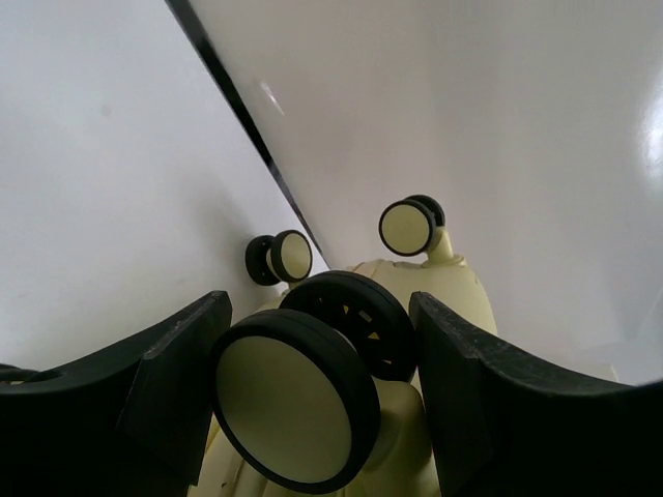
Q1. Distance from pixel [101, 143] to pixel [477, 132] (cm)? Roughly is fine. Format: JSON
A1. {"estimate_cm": 39}

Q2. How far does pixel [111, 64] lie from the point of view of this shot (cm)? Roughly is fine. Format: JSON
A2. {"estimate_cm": 29}

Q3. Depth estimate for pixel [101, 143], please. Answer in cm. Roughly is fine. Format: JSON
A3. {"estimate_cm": 27}

